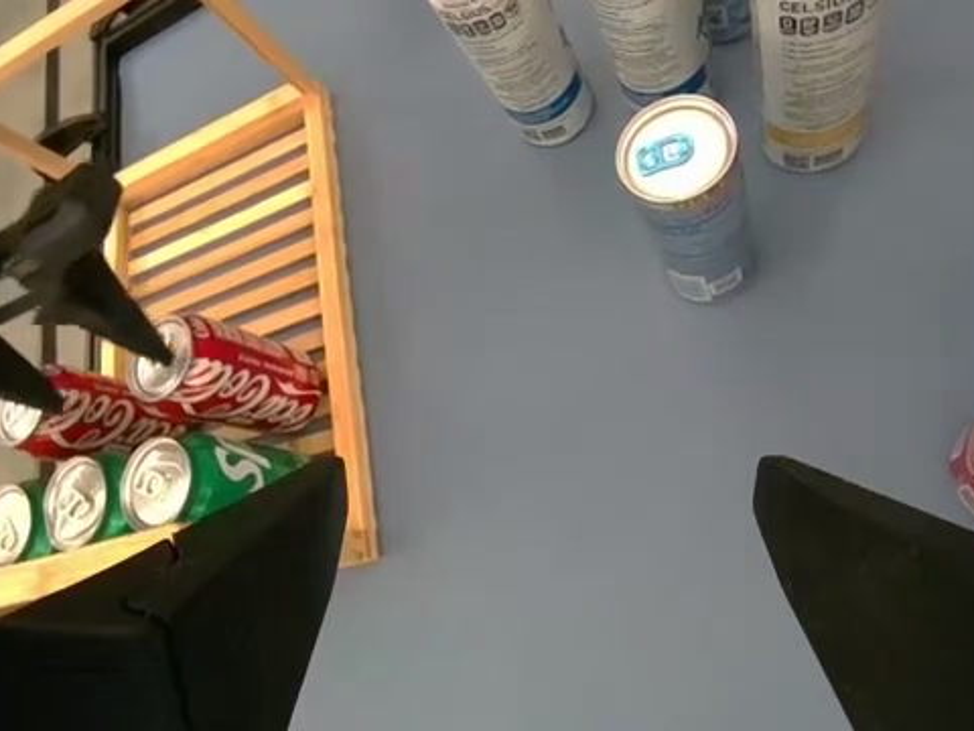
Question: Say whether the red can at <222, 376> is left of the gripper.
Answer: Yep

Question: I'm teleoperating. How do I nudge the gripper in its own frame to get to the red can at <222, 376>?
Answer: Left: 172 mm; down: 82 mm; forward: 270 mm

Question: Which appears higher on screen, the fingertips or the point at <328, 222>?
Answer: The point at <328, 222>

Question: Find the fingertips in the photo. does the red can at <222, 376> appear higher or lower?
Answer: Higher

